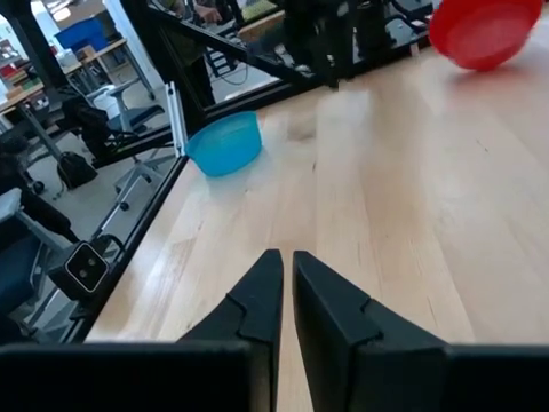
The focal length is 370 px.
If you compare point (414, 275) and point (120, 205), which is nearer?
point (414, 275)

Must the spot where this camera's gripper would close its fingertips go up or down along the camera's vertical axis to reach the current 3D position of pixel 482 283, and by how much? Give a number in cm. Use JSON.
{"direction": "down", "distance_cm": 2.9}

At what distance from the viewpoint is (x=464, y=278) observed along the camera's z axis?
0.799 feet

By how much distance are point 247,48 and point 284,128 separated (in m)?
0.196

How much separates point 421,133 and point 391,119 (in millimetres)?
60

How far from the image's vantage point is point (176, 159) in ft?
2.103

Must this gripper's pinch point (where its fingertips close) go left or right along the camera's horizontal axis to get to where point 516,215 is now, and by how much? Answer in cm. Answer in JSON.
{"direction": "right", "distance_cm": 16.5}

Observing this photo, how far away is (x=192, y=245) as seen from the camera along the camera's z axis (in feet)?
1.329

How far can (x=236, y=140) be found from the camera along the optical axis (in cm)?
51.1

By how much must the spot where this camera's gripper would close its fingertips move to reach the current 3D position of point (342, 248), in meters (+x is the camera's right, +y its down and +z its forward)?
(0.051, 0.017, 0.200)

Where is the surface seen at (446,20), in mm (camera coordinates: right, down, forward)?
(213, -231, 469)

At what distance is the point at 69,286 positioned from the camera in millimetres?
368

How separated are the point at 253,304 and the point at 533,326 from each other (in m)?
0.200

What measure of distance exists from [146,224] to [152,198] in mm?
69

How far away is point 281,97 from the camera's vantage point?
2.264ft

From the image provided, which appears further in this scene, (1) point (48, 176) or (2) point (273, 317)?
(1) point (48, 176)

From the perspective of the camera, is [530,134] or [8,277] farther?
[8,277]

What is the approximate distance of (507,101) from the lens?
0.394 metres

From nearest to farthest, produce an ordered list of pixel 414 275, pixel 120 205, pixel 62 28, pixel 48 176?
pixel 414 275
pixel 120 205
pixel 48 176
pixel 62 28

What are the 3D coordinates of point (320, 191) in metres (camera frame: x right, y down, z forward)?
(0.047, -0.015, 0.391)

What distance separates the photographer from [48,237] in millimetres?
1514

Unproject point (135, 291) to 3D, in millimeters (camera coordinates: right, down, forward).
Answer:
(-144, 88, 376)

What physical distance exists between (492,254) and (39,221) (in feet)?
5.659

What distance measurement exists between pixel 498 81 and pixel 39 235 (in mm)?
1637

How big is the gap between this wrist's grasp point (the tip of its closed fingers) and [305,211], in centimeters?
26.6

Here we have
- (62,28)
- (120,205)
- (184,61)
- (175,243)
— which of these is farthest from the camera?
(62,28)

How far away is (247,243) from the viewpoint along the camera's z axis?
0.369m
